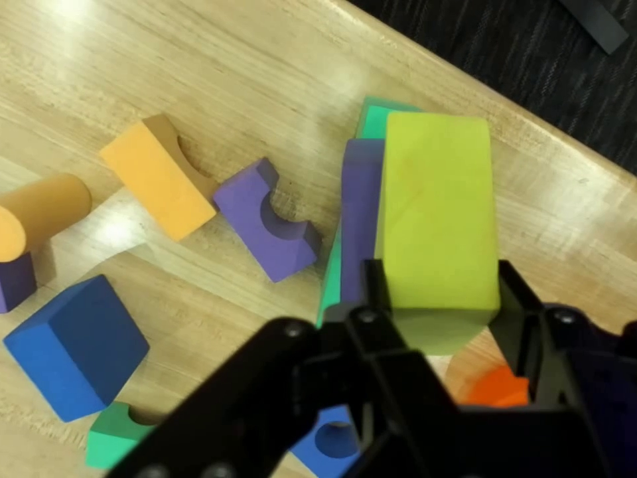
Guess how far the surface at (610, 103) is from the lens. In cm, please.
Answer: Maybe 124.5 cm.
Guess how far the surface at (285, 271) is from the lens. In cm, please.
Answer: Maybe 34.0 cm.
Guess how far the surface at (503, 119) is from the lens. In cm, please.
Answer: Maybe 33.0 cm.
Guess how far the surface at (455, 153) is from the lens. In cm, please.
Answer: Maybe 16.9 cm.
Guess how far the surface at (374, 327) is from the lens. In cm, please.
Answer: Maybe 11.9 cm.
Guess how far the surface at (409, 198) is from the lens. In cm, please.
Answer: Maybe 16.3 cm.
